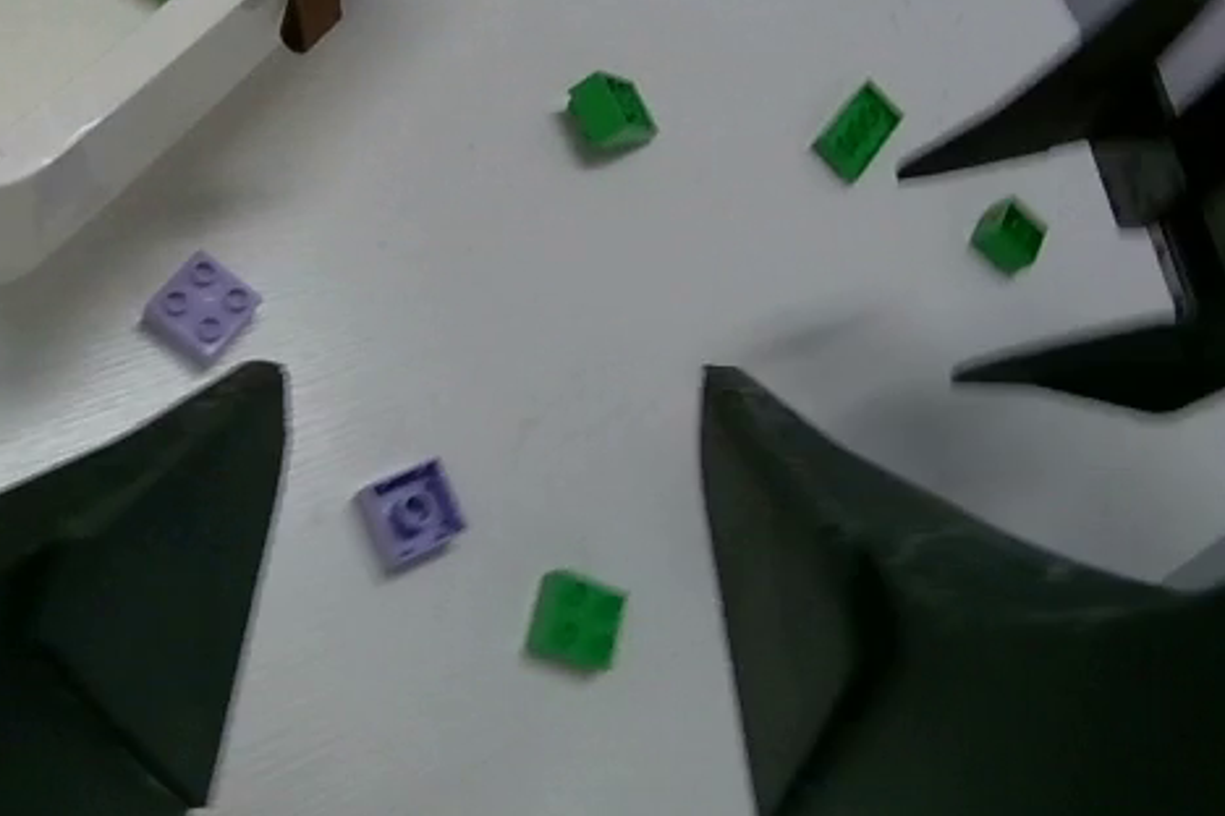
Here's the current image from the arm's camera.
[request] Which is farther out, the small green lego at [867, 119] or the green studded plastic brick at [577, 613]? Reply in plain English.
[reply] The small green lego is further away.
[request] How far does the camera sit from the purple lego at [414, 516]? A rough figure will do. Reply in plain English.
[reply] 0.40 m, roughly.
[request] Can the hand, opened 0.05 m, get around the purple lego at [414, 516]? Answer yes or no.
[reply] Yes.
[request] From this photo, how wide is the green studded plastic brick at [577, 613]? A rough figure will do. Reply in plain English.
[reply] Approximately 0.04 m.
